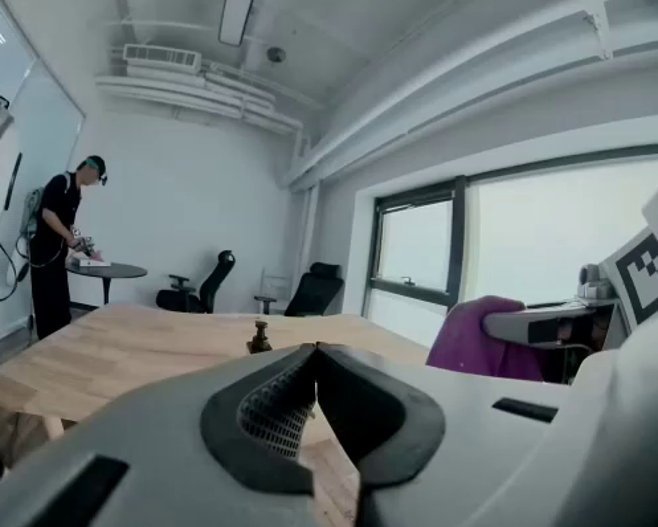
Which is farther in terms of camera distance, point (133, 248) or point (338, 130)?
point (133, 248)

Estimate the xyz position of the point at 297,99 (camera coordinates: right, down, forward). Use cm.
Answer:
(-36.6, -207.3, 204.0)

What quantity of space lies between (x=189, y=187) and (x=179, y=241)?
0.68 meters

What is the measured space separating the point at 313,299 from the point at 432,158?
1.57 metres

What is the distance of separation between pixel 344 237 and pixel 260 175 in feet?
4.80

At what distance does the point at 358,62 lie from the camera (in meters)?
1.64

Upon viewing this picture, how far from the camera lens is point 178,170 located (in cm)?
186.7

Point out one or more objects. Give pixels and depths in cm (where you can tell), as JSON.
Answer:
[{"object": "dispenser", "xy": [261, 339]}, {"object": "cloth", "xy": [483, 339], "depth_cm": 17.8}]

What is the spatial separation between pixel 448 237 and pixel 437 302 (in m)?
0.49

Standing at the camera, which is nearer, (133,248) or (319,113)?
(133,248)

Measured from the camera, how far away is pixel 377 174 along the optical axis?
1678mm

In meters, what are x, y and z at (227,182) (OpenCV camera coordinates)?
(-1.283, -1.025, 2.204)

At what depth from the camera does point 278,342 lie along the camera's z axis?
0.72m

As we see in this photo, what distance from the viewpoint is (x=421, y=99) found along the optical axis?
900mm

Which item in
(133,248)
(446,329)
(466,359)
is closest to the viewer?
(466,359)

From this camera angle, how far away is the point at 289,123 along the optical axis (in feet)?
7.07

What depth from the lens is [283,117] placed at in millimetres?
2033

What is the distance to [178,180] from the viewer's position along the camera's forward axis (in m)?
1.89
